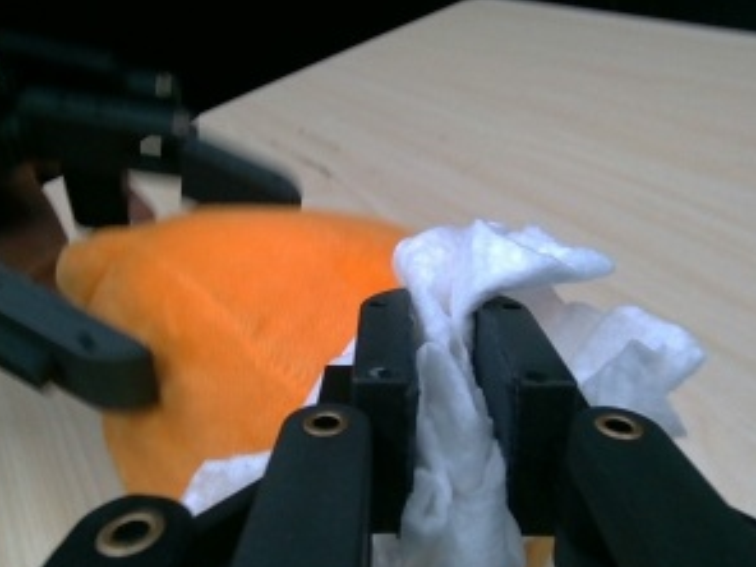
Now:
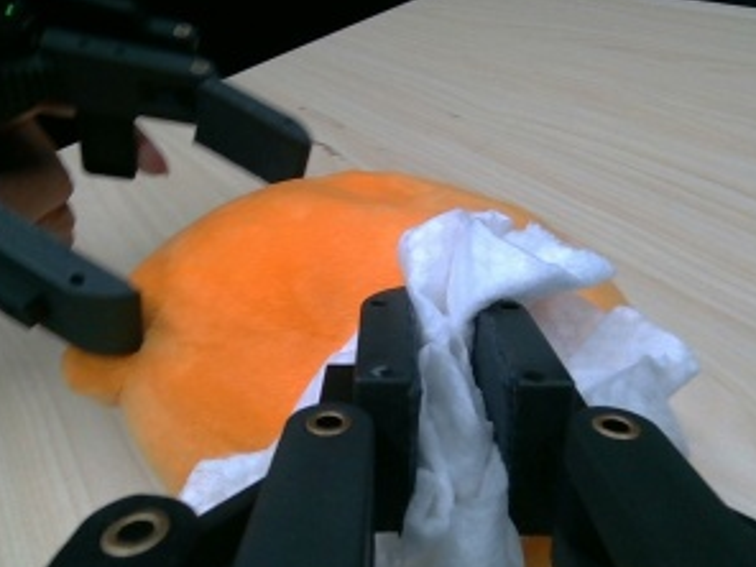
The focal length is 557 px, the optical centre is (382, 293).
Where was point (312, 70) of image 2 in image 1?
[310, 94]
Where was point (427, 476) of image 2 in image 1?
moved
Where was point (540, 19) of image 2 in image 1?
[527, 42]
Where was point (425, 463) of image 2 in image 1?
moved
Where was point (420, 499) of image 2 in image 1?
moved
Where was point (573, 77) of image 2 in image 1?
[555, 100]
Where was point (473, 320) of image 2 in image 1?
moved
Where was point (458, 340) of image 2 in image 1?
moved
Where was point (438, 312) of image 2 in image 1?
moved
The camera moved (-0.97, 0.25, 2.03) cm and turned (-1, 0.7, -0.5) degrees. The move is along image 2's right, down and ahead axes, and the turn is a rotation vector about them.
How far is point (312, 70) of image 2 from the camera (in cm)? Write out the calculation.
Match in image 1: (310, 94)
Lens distortion: small
Without the rotation = (310, 94) rotated by (1, -0.7, 0.5) degrees = (304, 82)
Disparity in y = 82 - 70 = 12 px
Pixels from centre = 82 - 293 = -211 px
Depth = (focal length * move down - pixels from centre * move ahead) / disparity = (557 * 0.25 - (-211) * 2.03) / 12 = (139.25 - (-428.33)) / 12 = 567.58 / 12 = 47.3 cm
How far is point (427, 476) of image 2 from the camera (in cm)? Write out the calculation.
Match in image 1: it moved, so can't triangulate
Depth by eye ≈ 8.0 cm
